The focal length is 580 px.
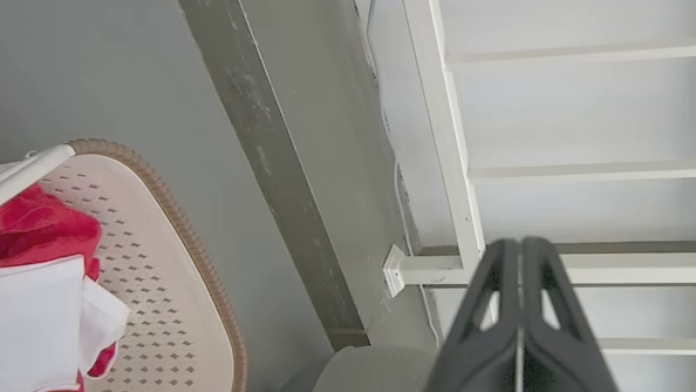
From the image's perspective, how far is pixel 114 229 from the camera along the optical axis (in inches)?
20.14

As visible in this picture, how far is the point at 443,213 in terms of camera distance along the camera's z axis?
118.9 centimetres

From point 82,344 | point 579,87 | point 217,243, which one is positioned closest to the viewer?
point 82,344

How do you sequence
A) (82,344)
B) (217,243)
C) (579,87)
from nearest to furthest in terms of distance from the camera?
(82,344) < (217,243) < (579,87)

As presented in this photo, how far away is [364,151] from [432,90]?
21.4 centimetres

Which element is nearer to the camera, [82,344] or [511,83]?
[82,344]

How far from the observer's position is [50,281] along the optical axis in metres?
0.467

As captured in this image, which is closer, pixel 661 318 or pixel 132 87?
pixel 132 87

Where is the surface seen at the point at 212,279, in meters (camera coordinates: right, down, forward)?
(-0.111, 0.072, 0.526)

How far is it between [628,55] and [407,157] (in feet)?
1.762

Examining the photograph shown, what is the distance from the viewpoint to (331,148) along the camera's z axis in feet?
2.892

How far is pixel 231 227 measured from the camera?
783mm

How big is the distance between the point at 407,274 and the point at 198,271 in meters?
0.585

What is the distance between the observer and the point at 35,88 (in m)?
0.560

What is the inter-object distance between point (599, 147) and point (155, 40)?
0.765m

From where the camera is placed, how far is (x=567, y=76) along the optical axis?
975mm

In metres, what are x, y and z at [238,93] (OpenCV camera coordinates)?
(-0.129, -0.126, 0.768)

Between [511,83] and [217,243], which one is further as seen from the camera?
[511,83]

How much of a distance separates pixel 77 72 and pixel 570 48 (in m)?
0.558

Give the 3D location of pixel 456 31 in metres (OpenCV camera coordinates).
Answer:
(0.188, -0.291, 1.003)

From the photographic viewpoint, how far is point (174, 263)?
0.524 metres

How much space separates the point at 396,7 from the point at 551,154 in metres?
0.399

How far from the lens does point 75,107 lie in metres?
0.594
